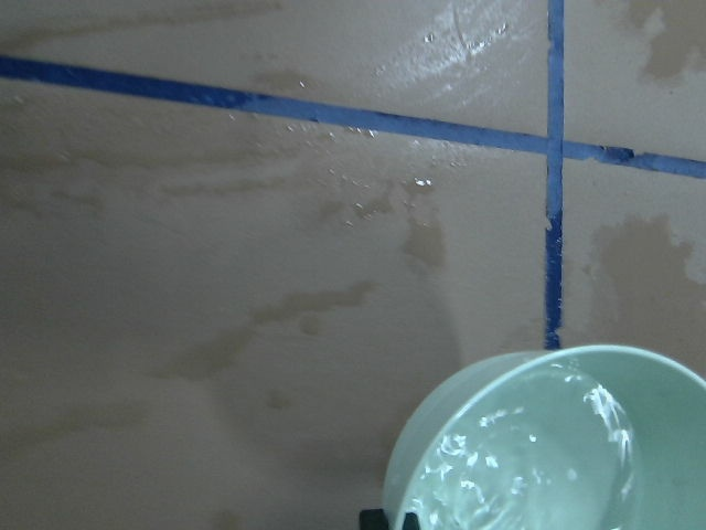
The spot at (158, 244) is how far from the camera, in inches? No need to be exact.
Estimated at 9 inches.
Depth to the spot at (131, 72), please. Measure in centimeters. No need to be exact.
I'd estimate 24 centimeters.
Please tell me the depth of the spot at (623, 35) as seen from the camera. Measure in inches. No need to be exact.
Estimated at 12 inches.
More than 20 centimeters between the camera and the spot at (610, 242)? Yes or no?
yes
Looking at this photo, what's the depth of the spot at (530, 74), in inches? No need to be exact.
Around 11 inches.
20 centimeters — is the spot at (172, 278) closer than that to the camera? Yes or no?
no
